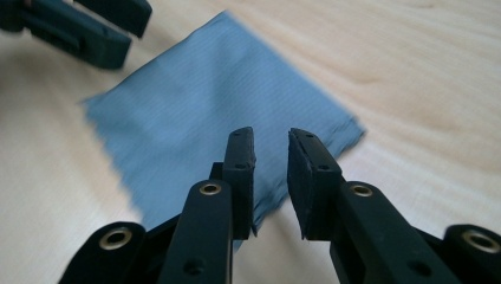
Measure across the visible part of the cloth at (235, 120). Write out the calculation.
Real span ≈ 12.4 cm
Edge pixels: (129, 190), (301, 78)
Span in the image = √((301 - 129)² + (190 - 78)²) = 205 px
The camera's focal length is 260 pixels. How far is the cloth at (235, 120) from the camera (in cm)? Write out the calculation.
Depth = focal length · real span / span in the image = 260 · 12.4 / 205 = 15.7 cm
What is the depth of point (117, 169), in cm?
14.4
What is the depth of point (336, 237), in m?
0.07
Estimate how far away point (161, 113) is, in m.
0.16
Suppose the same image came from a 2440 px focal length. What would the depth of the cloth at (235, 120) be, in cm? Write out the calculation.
Depth = focal length · real span / span in the image = 2440 · 12.4 / 205 = 147.6 cm
